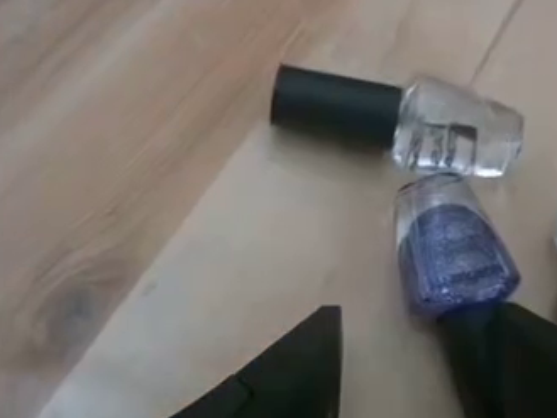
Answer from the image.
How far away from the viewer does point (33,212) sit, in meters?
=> 0.139 meters
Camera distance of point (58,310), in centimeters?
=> 12.9 centimeters
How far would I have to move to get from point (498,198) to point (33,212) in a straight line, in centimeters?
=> 11.8 centimeters
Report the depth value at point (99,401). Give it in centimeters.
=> 12.1 centimeters
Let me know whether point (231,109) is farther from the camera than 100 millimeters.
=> yep
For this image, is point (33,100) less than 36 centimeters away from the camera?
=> yep
